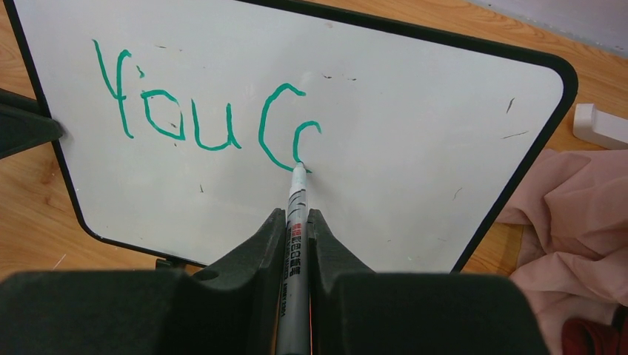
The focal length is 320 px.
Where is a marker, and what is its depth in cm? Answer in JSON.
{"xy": [293, 333], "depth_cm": 8.0}
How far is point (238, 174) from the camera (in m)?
0.207
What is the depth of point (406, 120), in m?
0.167
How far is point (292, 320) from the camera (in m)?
0.084
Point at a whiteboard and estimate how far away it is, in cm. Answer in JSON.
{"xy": [435, 112], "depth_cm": 16.2}
